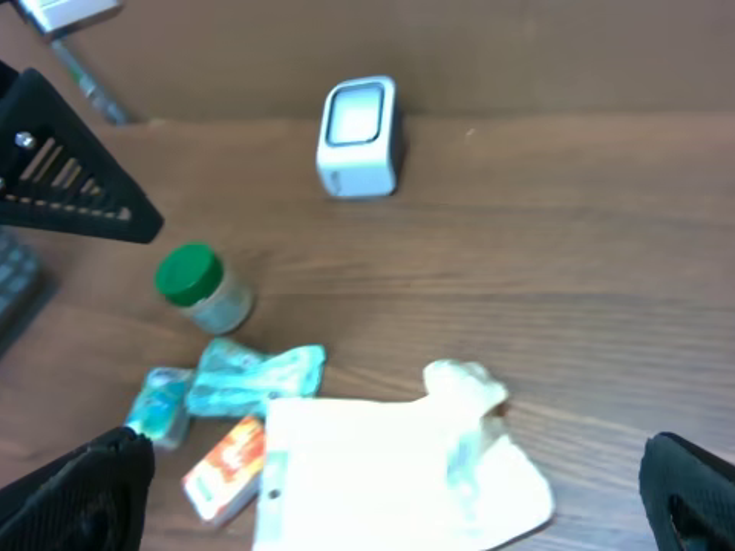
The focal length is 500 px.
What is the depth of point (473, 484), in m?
0.352
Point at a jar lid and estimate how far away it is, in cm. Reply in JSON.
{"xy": [190, 268], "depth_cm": 48.8}
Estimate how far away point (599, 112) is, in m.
0.582
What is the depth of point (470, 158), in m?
0.598
